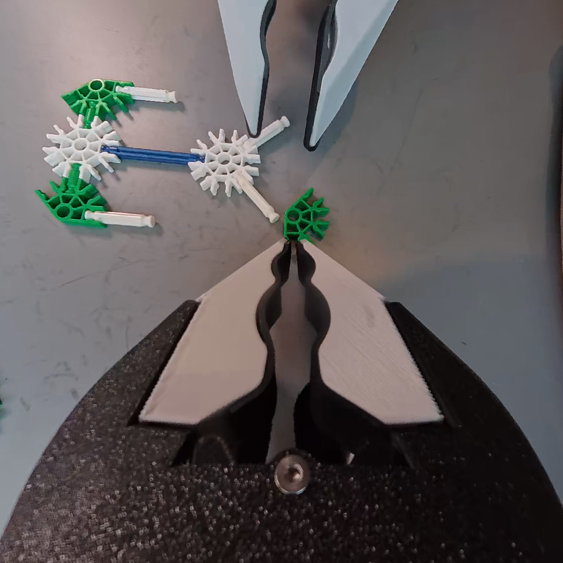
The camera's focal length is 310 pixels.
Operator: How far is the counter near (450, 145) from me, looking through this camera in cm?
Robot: 17.8 cm
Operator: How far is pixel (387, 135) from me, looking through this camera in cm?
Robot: 17.9 cm
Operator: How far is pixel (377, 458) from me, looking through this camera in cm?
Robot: 5.8 cm
